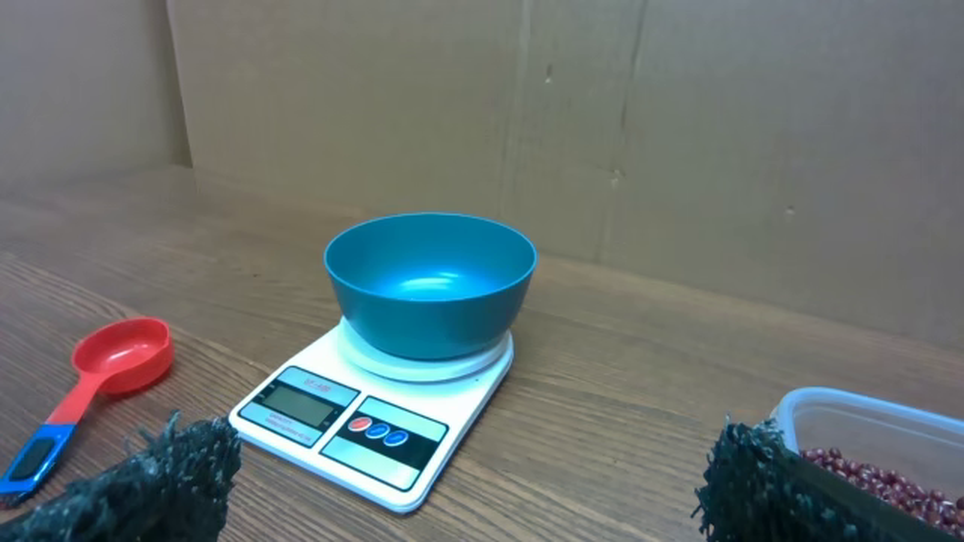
### is the scale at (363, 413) on the gripper's right side
nope

### can u tell if the display at (292, 404) is left or right of gripper
Left, as far as I can tell.

### Tell me the sideways offset of the round blue bowl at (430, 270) relative to the end effector.
1.9 inches to the left, approximately.

### How far to go forward till I'm level with the scale?
Close to 7.6 inches.

### how far do I still have to push forward to be even with the round blue bowl
About 13.9 inches.

